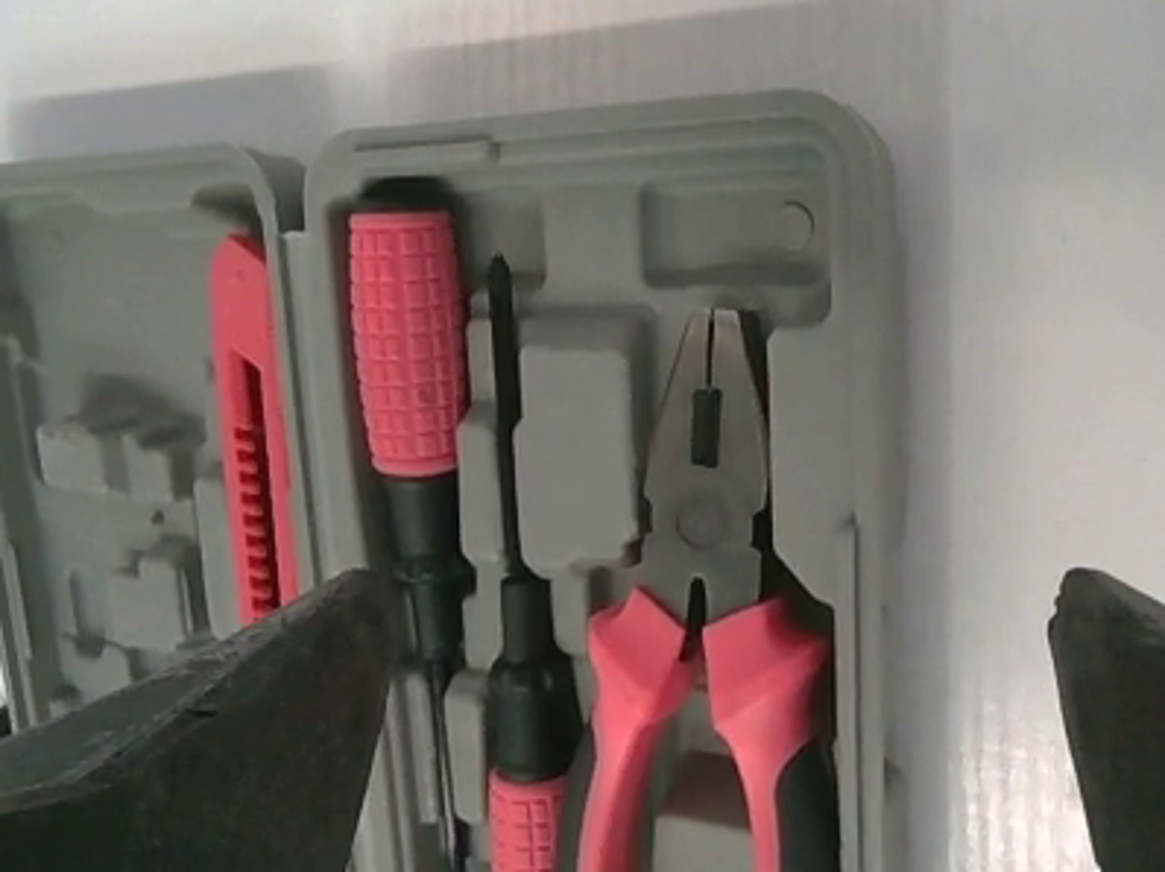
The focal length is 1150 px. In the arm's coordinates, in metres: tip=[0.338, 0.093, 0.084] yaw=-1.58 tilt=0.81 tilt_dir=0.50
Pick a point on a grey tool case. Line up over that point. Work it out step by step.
Grey tool case: at (645, 215)
Where the gripper would land: (857, 507)
Offset right in the image ≈ -0.047 m
Offset up in the image ≈ 0.049 m
Image right, in the arm's axes = (cos(yaw), sin(yaw)) = (cos(-1.58), sin(-1.58)) = (-0.009, -1.000)
Image up, in the arm's axes = (-sin(yaw), cos(yaw)) = (1.000, -0.009)
Move = offset right · image right + offset up · image up = -0.047 · (-0.009, -1.000) + 0.049 · (1.000, -0.009) = (0.049, 0.047) m
Goal = tip + move = (0.338, 0.093) + (0.049, 0.047) = (0.387, 0.140) m
Length of the move = √(0.049² + 0.047²) = 0.068 m
Lined up to begin with (within 0.02 m)? 0.068 ≥ 0.02, so no
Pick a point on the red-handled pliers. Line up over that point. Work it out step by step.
Red-handled pliers: at (698, 604)
Where the gripper would land: (857, 507)
Offset right in the image ≈ -0.032 m
Offset up in the image ≈ -0.022 m
Image right, in the arm's axes = (cos(yaw), sin(yaw)) = (cos(-1.58), sin(-1.58)) = (-0.009, -1.000)
Image up, in the arm's axes = (-sin(yaw), cos(yaw)) = (1.000, -0.009)
Move = offset right · image right + offset up · image up = -0.032 · (-0.009, -1.000) + (-0.022) · (1.000, -0.009) = (-0.022, 0.032) m
Goal = tip + move = (0.338, 0.093) + (-0.022, 0.032) = (0.316, 0.125) m
Length of the move = √((-0.022)² + 0.032²) = 0.039 m
Lined up to begin with (within 0.02 m)? 0.039 ≥ 0.02, so no
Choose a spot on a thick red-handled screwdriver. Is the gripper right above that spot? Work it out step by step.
Thick red-handled screwdriver: at (405, 253)
Where the gripper would land: (857, 507)
Offset right in the image ≈ -0.094 m
Offset up in the image ≈ 0.041 m
Image right, in the arm's axes = (cos(yaw), sin(yaw)) = (cos(-1.58), sin(-1.58)) = (-0.009, -1.000)
Image up, in the arm's axes = (-sin(yaw), cos(yaw)) = (1.000, -0.009)
Move = offset right · image right + offset up · image up = -0.094 · (-0.009, -1.000) + 0.041 · (1.000, -0.009) = (0.042, 0.094) m
Goal = tip + move = (0.338, 0.093) + (0.042, 0.094) = (0.380, 0.187) m
Length of the move = √(0.042² + 0.094²) = 0.103 m
Lined up (within 0.02 m)? 0.103 ≥ 0.02, so no
